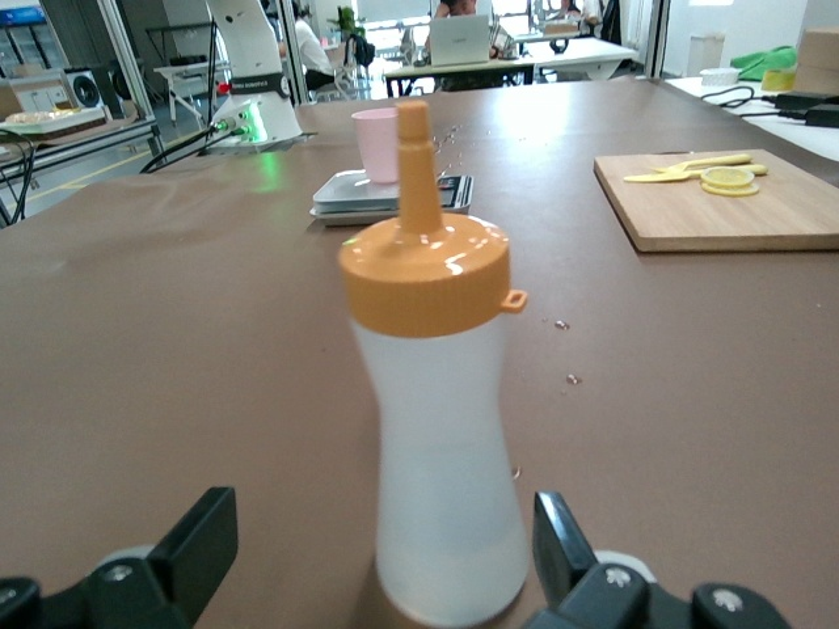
In this image, is the bottle at (426,274) less than 39 mm from the tips of the fingers? Return a boolean. False
